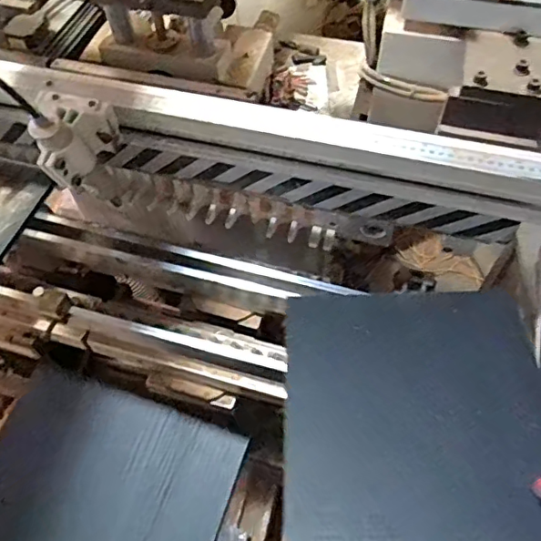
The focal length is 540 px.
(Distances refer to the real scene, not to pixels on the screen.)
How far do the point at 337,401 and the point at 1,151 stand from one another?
0.64m

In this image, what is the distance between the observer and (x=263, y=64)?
0.96 m

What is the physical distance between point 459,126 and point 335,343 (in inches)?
11.07

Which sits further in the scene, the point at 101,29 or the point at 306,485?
the point at 101,29

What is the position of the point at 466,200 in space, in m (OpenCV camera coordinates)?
(0.216, -0.080, 0.597)

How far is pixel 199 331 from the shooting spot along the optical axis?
0.84 m

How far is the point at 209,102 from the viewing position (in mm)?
611

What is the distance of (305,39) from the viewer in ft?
3.77

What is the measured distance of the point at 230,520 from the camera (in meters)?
1.15

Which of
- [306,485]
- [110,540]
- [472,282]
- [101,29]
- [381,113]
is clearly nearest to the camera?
[110,540]

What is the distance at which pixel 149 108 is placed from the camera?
0.62 m

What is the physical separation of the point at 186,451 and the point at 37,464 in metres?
0.16

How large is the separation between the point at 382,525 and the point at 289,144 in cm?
41.7

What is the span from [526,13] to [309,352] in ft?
1.43

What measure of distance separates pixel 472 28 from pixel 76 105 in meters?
0.46

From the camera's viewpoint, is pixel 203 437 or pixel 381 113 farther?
pixel 381 113

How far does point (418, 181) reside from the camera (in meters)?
0.60

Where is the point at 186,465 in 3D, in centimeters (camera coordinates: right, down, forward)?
(-8.7, 19.6, 58.5)

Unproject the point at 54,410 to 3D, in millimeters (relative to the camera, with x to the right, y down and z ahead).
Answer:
(-246, 154, 635)

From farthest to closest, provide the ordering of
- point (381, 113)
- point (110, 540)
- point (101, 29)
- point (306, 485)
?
point (101, 29), point (381, 113), point (306, 485), point (110, 540)

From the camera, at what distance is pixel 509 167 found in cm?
55.2

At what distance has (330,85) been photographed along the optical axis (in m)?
1.11

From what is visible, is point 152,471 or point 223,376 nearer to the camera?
point 152,471
